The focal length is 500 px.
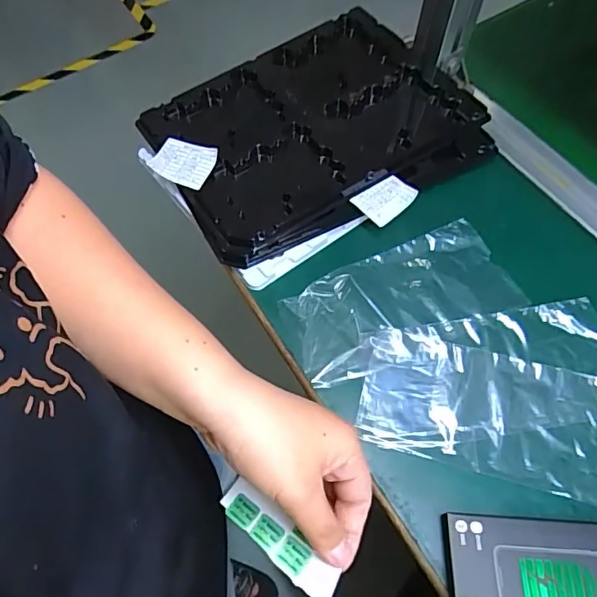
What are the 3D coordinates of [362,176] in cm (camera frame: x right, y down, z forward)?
(5.7, -11.5, 49.5)

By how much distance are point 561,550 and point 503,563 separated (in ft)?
0.13

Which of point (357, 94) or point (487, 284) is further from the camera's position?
point (357, 94)

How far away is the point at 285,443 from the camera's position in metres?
0.26

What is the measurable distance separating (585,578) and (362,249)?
0.30 meters

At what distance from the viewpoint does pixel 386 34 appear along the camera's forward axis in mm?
574

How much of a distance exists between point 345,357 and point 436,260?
0.13 meters

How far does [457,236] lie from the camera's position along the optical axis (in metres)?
0.49

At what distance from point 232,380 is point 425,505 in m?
0.20

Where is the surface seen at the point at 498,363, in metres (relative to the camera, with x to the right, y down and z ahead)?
(0.160, 0.055, 0.434)

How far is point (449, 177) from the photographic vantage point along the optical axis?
20.43 inches

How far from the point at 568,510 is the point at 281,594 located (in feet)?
2.49

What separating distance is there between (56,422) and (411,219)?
385mm

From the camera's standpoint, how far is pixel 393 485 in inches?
15.22

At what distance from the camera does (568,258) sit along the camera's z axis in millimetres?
481

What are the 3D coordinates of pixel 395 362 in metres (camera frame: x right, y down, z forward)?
(0.078, 0.054, 0.434)

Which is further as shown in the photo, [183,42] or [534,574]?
[183,42]

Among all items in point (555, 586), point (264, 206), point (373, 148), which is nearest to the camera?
point (555, 586)

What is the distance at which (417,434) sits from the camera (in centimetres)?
40.8

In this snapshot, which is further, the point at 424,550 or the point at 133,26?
the point at 133,26

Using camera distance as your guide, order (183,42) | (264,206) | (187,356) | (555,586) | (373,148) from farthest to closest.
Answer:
1. (183,42)
2. (373,148)
3. (264,206)
4. (555,586)
5. (187,356)

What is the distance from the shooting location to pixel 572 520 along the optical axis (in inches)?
14.71

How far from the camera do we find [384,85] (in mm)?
556
